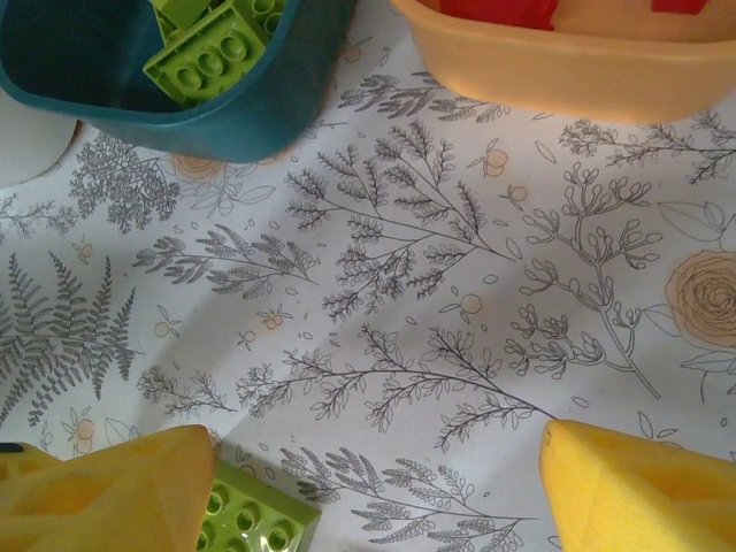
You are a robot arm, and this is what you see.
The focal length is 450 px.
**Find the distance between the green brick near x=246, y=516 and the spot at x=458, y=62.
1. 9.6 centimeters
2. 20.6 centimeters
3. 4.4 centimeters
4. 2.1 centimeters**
2

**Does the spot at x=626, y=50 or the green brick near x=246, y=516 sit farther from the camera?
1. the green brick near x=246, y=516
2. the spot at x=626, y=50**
1

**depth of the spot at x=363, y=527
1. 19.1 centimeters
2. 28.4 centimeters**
1

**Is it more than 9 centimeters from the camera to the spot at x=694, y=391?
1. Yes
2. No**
1

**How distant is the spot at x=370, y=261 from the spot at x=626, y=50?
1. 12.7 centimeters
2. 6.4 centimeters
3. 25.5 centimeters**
1

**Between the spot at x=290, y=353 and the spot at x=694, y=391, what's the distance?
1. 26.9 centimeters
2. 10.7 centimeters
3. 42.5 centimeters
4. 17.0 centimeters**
4

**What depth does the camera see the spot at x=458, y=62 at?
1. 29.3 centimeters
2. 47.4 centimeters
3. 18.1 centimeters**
3

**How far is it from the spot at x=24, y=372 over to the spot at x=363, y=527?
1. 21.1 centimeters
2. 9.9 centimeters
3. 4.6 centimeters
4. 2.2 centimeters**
1

